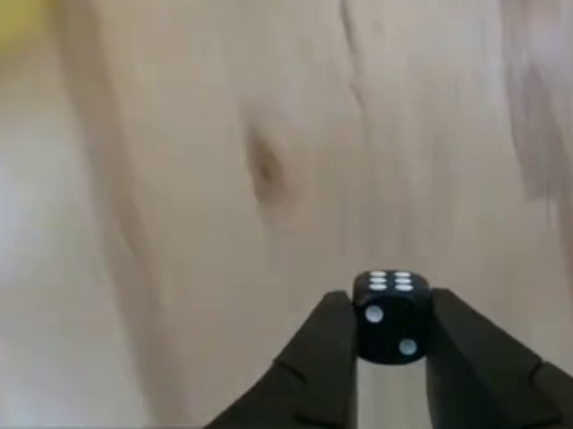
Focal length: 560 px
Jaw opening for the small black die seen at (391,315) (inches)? 0.5 in
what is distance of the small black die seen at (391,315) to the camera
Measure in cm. 9.0 cm
